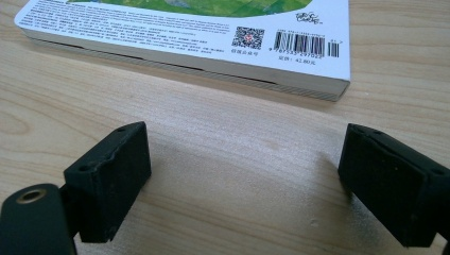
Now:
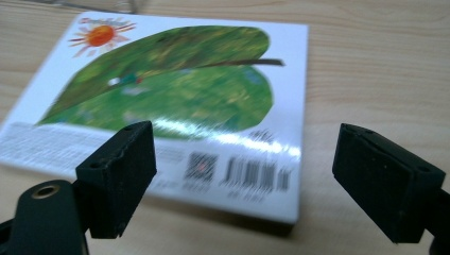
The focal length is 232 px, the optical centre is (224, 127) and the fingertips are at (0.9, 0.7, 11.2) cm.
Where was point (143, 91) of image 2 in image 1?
out of view
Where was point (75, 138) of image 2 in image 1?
[114, 13]
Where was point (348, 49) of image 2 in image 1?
out of view
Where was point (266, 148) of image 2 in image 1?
[313, 25]
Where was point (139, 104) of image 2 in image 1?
out of view
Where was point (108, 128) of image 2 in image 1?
[147, 7]
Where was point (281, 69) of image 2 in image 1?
out of view
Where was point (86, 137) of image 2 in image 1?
[125, 12]
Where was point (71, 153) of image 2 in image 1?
[110, 24]
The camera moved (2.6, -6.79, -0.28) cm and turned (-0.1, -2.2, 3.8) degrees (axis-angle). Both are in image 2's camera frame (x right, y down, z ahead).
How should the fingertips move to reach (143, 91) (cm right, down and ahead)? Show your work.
Same point in image 1: out of view, so can't triangulate
Depth ≈ 14.8 cm
Right of the camera = (x − centre x) × depth ÷ focal length = (143 − 224) × 14.8 ÷ 232 = -5.2 cm
Down from the camera = (y − centre y) × depth ÷ focal length = (91 − 127) × 14.8 ÷ 232 = -2.3 cm
Offset = (right, down, depth) − fingertips = (-5.2, -2.3, 14.8) − (0.9, 0.7, 11.2) = (-6.1, -3.0, 3.6) cm
Between the fingers? no
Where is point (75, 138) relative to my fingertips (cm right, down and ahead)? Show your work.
Same point in image 1: (114, 13)
Lens distortion: small
With the camera's turn undone = (114, 13) rotated by (0.1, 2.2, -3.8) degrees = (117, 22)
Disparity in y = 22 − 138 = -116 px
Pixels from centre = 22 − 127 = -105 px
Depth = (focal length × move down − pixels from centre × move ahead) ÷ disparity = (232 × (-6.79) − (-105) × (-0.28)) ÷ (-116) = (-1575.28 − 29.4) ÷ (-116) = -1604.68 ÷ (-116) = 13.8 cm
Right of the camera = (x − centre x) × depth ÷ focal length = (75 − 224) × 13.8 ÷ 232 = -8.9 cm
Down from the camera = (y − centre y) × depth ÷ focal length = (138 − 127) × 13.8 ÷ 232 = 0.7 cm
Offset = (right, down, depth) − fingertips = (-8.9, 0.7, 13.8) − (0.9, 0.7, 11.2) = (-9.8, 0.0, 2.6) cm
Between the fingers? no
